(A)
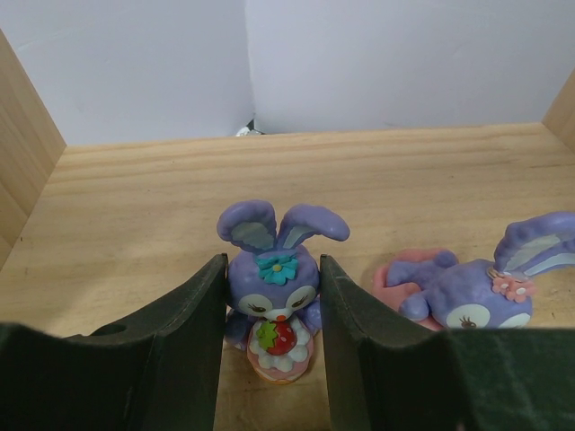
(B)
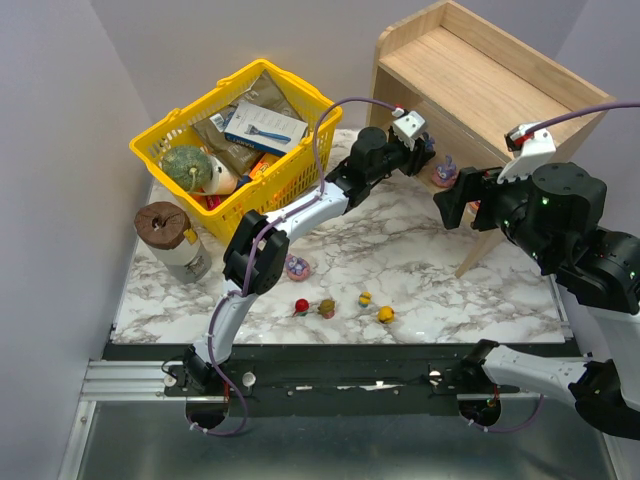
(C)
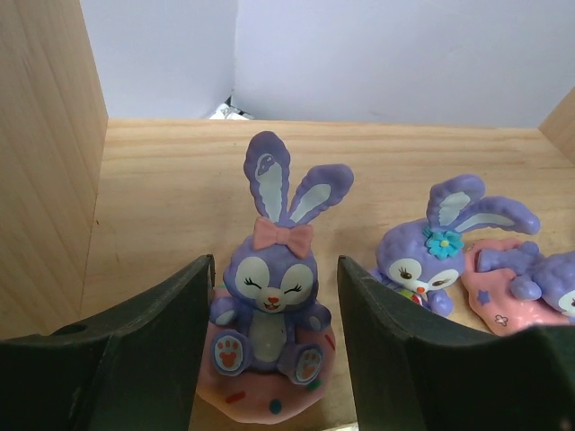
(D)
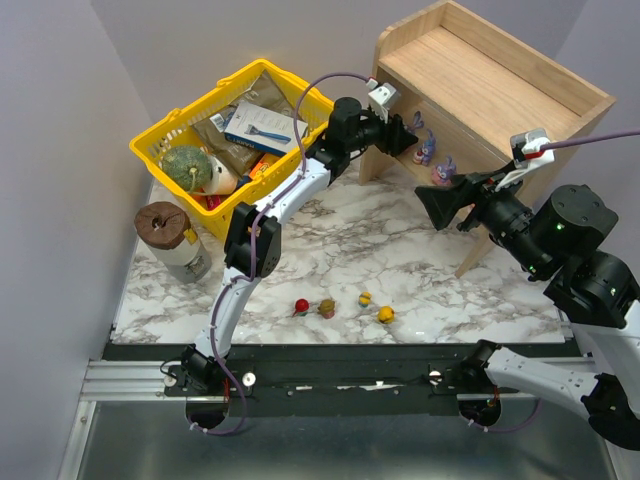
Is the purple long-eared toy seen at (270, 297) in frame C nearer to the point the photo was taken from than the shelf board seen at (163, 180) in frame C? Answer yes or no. yes
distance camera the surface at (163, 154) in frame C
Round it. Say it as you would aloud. twenty-two centimetres
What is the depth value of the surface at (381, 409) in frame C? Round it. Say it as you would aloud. eight centimetres
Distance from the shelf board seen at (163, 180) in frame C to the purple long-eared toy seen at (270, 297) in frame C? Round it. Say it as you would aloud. twelve centimetres
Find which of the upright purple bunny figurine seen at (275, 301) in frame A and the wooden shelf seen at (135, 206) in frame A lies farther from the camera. the wooden shelf
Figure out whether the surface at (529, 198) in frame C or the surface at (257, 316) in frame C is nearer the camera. the surface at (257, 316) in frame C
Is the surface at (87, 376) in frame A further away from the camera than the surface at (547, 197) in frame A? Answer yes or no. no
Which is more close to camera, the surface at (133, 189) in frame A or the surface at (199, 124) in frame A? the surface at (133, 189) in frame A
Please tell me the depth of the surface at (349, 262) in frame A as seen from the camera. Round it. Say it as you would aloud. nineteen centimetres
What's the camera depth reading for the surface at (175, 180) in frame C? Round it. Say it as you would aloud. twenty-one centimetres
